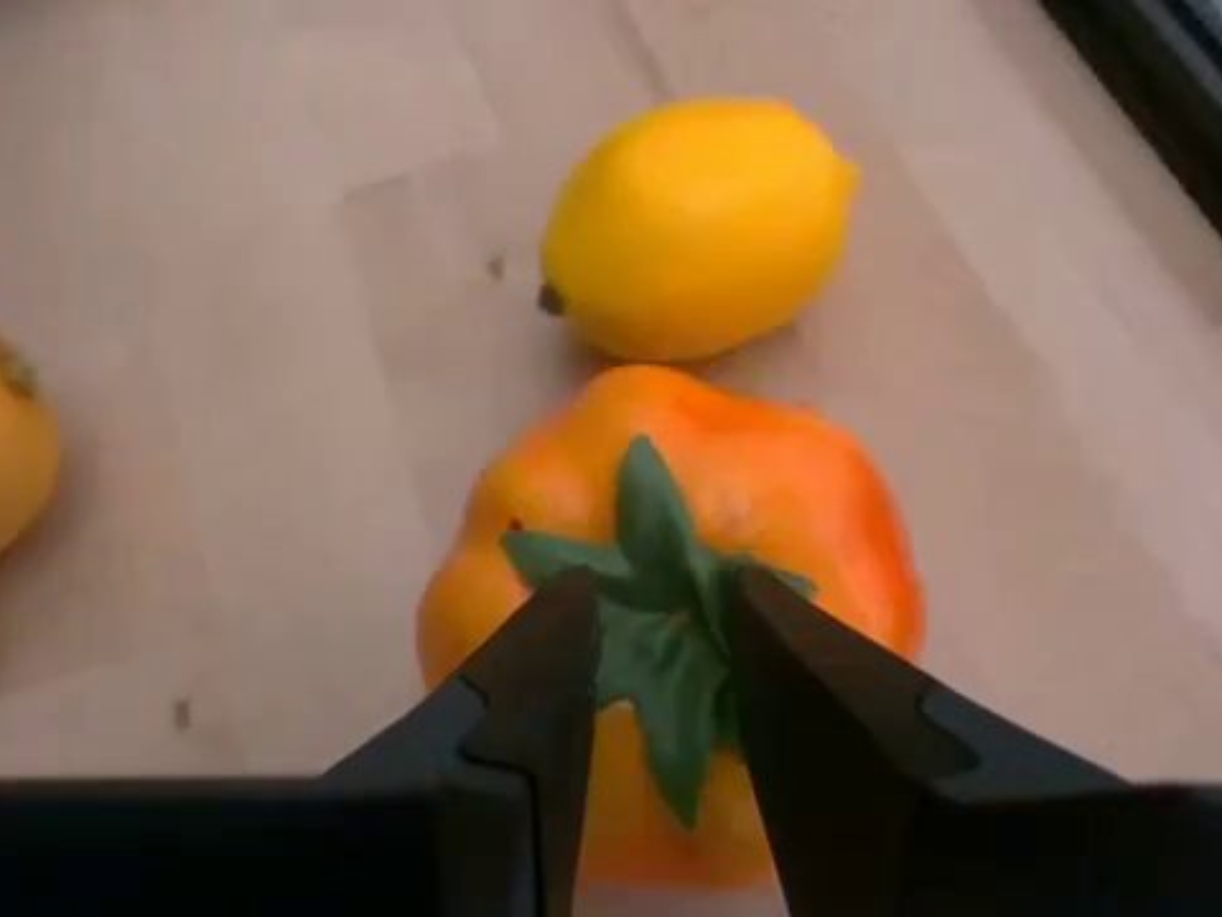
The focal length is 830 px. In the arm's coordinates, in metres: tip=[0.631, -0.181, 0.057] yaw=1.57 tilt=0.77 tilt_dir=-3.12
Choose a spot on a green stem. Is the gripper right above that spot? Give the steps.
Green stem: pixel (663, 551)
Where the gripper would land: (676, 602)
Offset right in the picture ~ -0.002 m
Offset up in the picture ~ 0.005 m
Picture right, in the arm's axes = (cos(yaw), sin(yaw)) = (cos(1.57), sin(1.57)) = (0.001, 1.000)
Picture up, in the arm's axes = (-sin(yaw), cos(yaw)) = (-1.000, 0.001)
Move = offset right * picture right + offset up * picture up = -0.002 * (0.001, 1.000) + 0.005 * (-1.000, 0.001) = (-0.005, -0.002) m
Goal = tip + move = (0.631, -0.181) + (-0.005, -0.002) = (0.626, -0.183) m
Length of the move = sqrt((-0.005)**2 + (-0.002)**2) = 0.005 m
Lined up (within 0.02 m)? 0.005 < 0.02, so yes
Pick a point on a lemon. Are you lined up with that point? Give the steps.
Lemon: pixel (696, 227)
Where the gripper would land: (676, 602)
Offset right in the picture ~ 0.007 m
Offset up in the picture ~ 0.071 m
Picture right, in the arm's axes = (cos(yaw), sin(yaw)) = (cos(1.57), sin(1.57)) = (0.001, 1.000)
Picture up, in the arm's axes = (-sin(yaw), cos(yaw)) = (-1.000, 0.001)
Move = offset right * picture right + offset up * picture up = 0.007 * (0.001, 1.000) + 0.071 * (-1.000, 0.001) = (-0.071, 0.007) m
Goal = tip + move = (0.631, -0.181) + (-0.071, 0.007) = (0.560, -0.174) m
Length of the move = sqrt((-0.071)**2 + 0.007**2) = 0.071 m
Lined up (within 0.02 m)? 0.071 >= 0.02, so no
